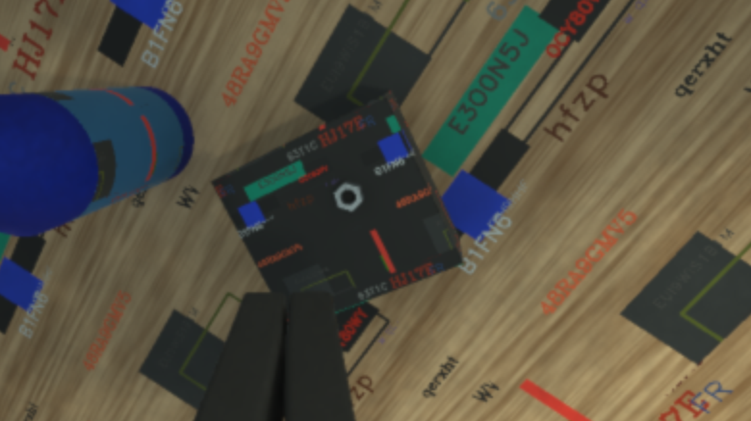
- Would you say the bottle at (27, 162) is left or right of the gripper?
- Going by the photo, left.
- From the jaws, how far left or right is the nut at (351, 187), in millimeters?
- I'd say 20 mm right.
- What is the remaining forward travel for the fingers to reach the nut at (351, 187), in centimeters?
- 13.7 cm along the approach axis.
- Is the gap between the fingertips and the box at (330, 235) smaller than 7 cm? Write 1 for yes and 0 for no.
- 0
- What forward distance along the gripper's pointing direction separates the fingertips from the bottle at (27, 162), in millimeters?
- 92 mm forward.
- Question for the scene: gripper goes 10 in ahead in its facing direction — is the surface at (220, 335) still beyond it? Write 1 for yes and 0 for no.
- 0
